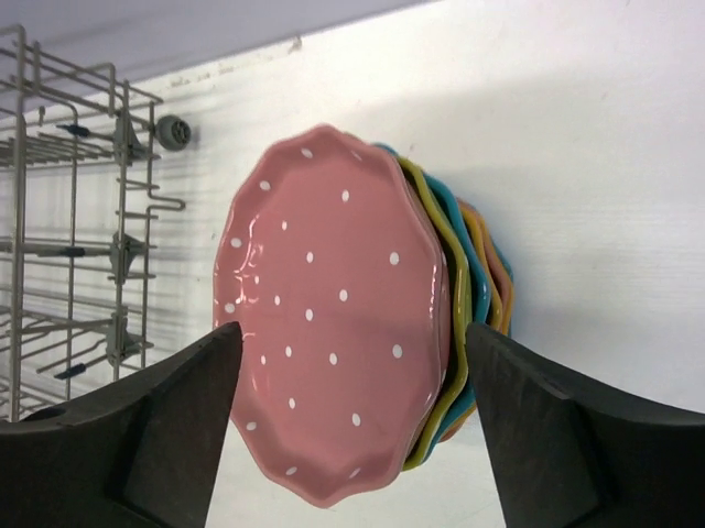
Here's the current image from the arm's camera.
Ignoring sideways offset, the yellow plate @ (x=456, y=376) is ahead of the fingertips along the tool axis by 0.5 inches.
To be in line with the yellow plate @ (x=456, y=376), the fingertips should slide 1.9 inches right.
